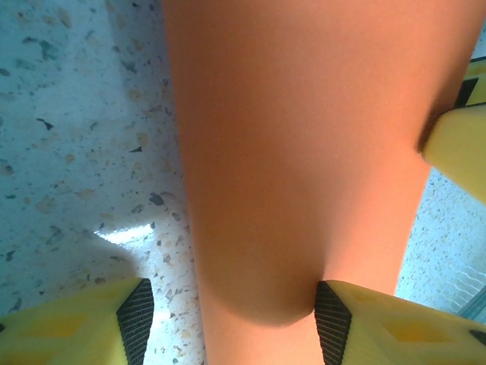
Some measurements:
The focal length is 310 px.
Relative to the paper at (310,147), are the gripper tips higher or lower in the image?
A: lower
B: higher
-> A
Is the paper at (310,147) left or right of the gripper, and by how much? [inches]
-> 0.7 in to the right
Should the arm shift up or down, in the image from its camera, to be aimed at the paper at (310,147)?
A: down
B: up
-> B
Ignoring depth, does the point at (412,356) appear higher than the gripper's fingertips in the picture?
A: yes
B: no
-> B
